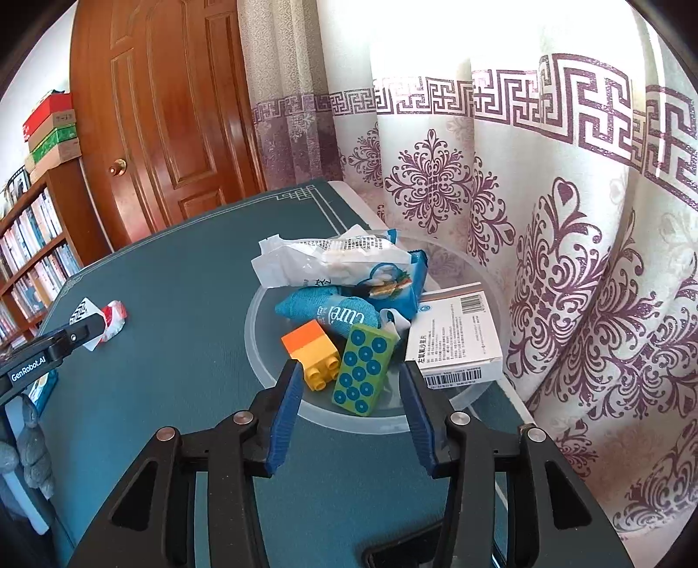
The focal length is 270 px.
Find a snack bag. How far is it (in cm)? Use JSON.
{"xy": [336, 258], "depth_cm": 21.2}
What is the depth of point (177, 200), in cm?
85.3
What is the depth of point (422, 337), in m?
0.18
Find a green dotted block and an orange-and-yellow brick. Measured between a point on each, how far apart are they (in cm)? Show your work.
Green dotted block: pixel (364, 372), depth ~ 16.9 cm
Orange-and-yellow brick: pixel (311, 348), depth ~ 18.9 cm
Gap across the image ~ 3.9 cm
Depth gap = 18.9 - 16.9 = 2.0 cm
Straight-line distance = sqrt(gap across the image**2 + depth gap**2) = sqrt(3.9**2 + 2.0**2) = 4.4 cm
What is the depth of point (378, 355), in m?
0.17
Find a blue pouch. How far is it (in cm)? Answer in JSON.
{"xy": [327, 313], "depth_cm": 20.6}
